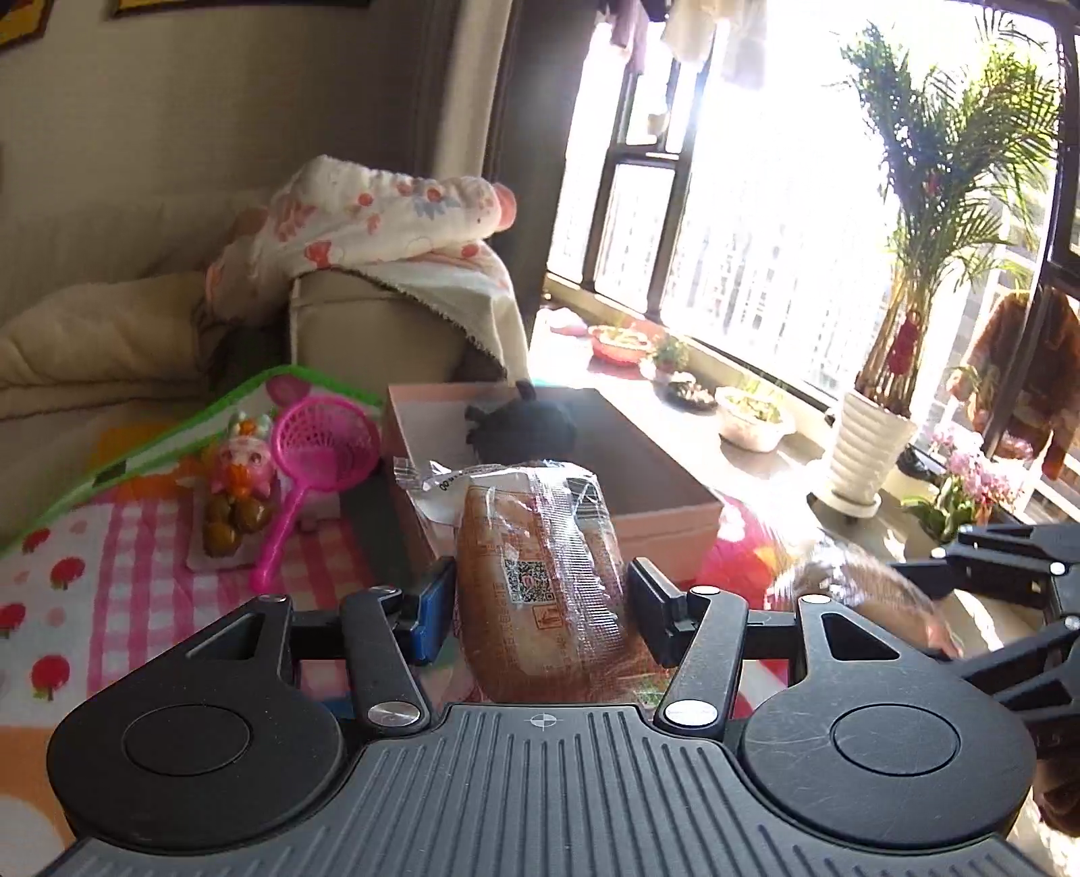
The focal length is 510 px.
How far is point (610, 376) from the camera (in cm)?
235.7
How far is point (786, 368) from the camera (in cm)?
219.6
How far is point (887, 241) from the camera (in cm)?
137.4
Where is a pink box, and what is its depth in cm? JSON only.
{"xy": [665, 516], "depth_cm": 30.0}
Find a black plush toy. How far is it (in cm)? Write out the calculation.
Pixel: (530, 428)
Edges: (475, 426), (570, 418)
Size in the image = √((570 − 475)² + (426 − 418)²) = 95 px
True size ≈ 7.6 cm
Distance from the camera = focal length × true size ÷ size in the image = 510 × 7.6 ÷ 95 = 40.8 cm
